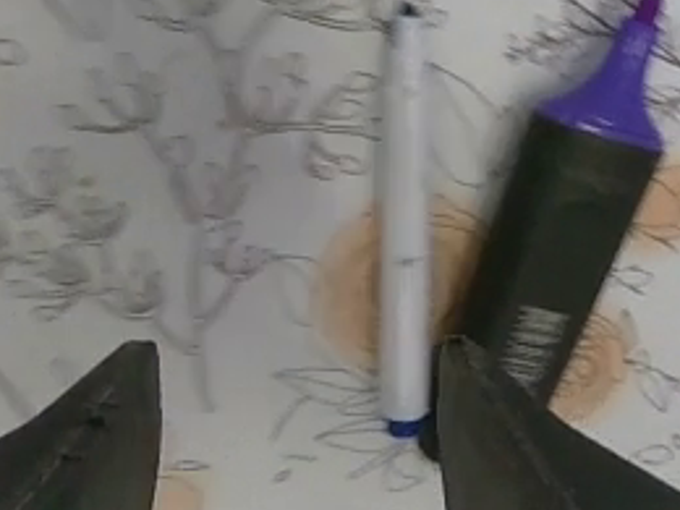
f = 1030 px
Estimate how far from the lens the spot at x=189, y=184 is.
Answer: ~187mm
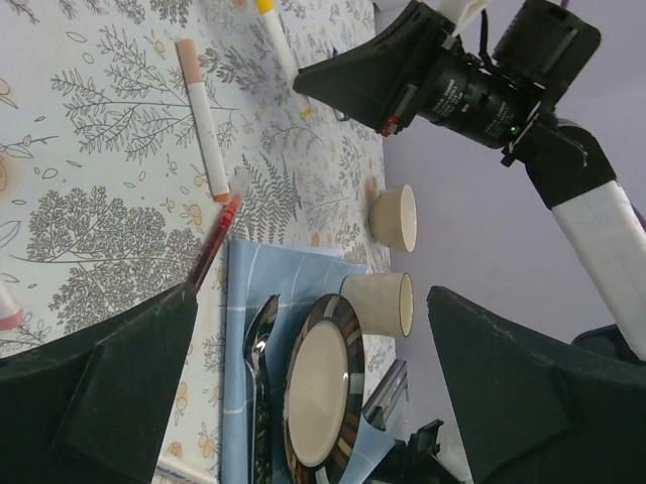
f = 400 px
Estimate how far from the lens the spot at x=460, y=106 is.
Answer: ~334mm
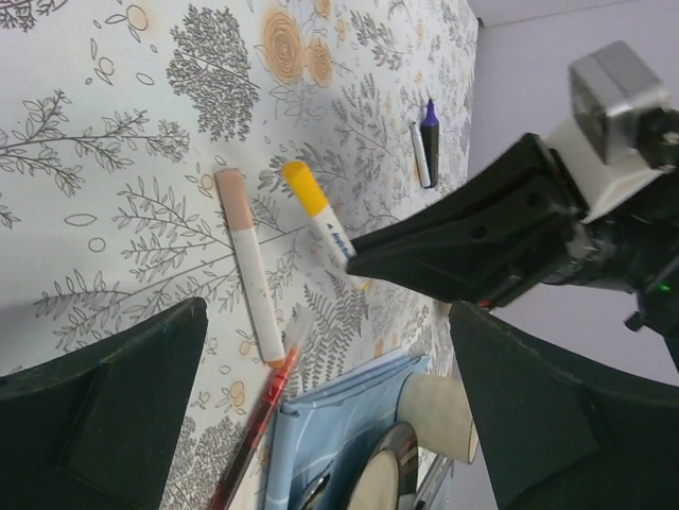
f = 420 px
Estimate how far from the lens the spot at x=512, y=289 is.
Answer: ~250mm
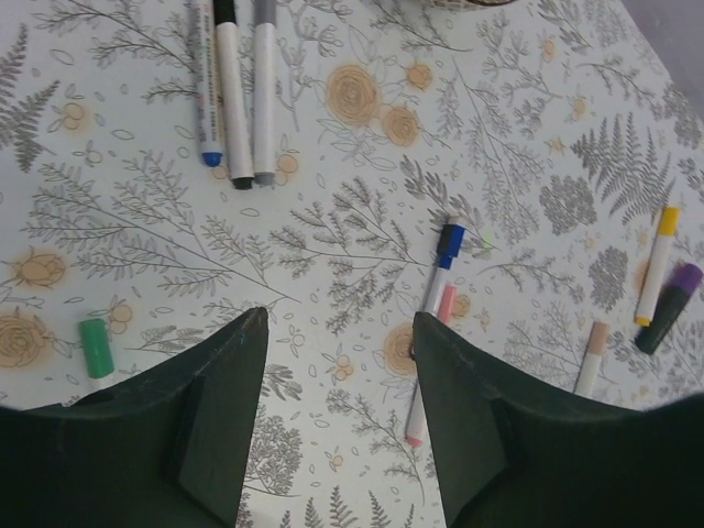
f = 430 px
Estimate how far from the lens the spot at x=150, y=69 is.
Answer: ~235mm
